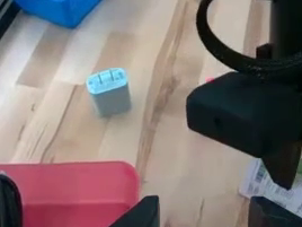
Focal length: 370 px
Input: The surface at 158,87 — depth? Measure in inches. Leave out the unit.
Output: 17
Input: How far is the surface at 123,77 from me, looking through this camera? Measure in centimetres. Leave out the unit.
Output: 40
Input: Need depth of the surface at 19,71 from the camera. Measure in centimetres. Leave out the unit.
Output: 47
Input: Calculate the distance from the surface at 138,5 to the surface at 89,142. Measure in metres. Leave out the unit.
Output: 0.23
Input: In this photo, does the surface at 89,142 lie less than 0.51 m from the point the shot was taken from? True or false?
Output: True
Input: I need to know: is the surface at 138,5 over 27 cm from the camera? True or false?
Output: True
